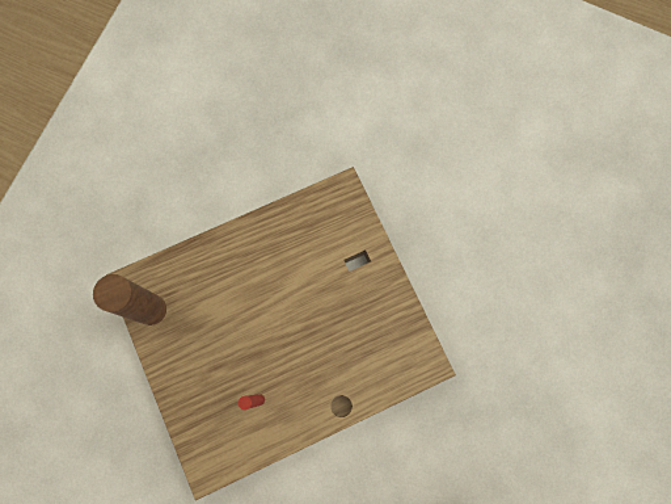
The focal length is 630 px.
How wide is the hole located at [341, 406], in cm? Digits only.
1.2
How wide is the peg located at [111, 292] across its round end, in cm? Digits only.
1.8
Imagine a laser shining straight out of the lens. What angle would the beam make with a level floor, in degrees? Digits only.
78
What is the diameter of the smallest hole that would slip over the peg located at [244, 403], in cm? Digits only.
0.6
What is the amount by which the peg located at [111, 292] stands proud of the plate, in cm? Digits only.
6.9
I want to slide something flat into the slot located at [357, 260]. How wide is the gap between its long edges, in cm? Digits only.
0.8
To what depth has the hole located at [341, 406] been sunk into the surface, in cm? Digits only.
1.1
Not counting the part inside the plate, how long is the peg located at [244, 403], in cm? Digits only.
6.7
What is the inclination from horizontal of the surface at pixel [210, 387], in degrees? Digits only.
0
